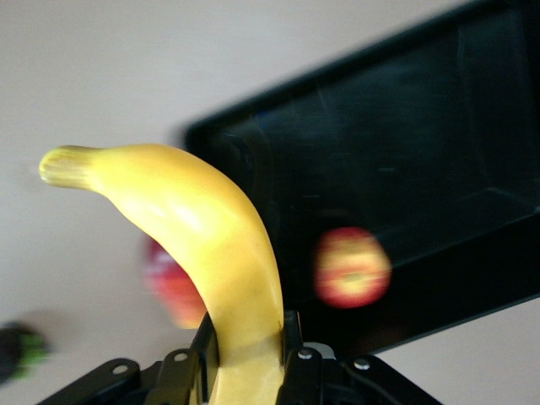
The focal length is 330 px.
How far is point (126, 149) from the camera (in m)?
0.122
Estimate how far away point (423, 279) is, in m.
0.337
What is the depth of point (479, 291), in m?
0.298
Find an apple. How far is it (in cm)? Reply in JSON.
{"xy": [353, 266], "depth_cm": 30.9}
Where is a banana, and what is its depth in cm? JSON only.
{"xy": [179, 198], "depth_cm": 11.5}
